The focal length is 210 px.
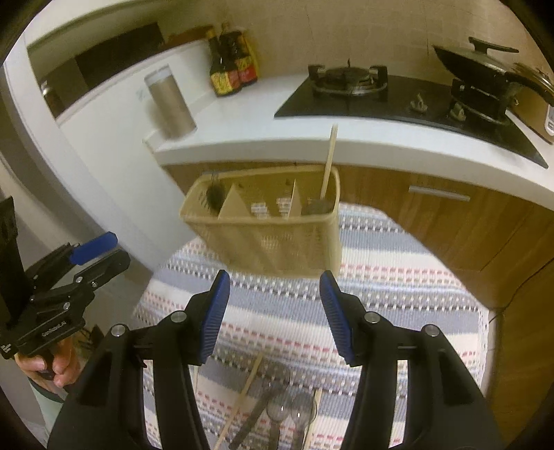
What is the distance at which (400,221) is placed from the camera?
17.02 inches

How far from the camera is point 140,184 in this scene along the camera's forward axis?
0.491 meters

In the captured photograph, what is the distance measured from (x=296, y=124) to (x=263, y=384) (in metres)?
0.437

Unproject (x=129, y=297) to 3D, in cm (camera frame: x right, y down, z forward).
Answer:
(-66.3, 32.5, 75.5)

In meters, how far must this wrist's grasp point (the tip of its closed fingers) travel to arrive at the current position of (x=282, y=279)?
0.194

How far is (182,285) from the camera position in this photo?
0.359 meters

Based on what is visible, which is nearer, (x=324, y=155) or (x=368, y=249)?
(x=368, y=249)

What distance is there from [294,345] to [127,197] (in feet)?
1.702

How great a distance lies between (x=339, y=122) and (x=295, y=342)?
376 mm

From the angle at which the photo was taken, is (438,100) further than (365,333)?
Yes

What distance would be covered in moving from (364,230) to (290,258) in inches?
5.69

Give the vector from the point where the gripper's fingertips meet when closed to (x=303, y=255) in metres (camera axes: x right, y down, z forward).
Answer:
(0.031, -0.001, 0.120)

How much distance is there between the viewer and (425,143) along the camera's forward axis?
27.1 cm

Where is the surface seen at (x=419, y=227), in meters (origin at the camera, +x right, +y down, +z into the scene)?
(0.337, 0.004, 0.422)

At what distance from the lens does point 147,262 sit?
1.774 feet

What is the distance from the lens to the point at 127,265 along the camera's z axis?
14.6 cm

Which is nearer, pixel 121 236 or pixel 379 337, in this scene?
pixel 379 337

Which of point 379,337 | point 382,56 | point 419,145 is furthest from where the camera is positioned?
point 382,56

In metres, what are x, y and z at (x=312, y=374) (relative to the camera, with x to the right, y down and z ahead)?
(0.046, 0.192, 0.223)

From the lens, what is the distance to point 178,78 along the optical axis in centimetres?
51.0

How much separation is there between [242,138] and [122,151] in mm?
327

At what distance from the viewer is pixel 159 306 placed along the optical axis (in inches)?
13.44

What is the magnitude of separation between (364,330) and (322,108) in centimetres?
44.3

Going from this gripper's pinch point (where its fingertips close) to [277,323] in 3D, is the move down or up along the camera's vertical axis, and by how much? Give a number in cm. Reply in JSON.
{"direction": "down", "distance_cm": 10.1}

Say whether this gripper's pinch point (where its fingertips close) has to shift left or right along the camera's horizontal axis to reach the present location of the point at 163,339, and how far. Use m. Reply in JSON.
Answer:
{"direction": "left", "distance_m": 0.041}

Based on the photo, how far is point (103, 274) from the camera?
0.120 meters

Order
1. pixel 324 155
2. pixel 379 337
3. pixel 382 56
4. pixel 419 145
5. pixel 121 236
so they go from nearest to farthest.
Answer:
pixel 379 337 → pixel 419 145 → pixel 324 155 → pixel 121 236 → pixel 382 56
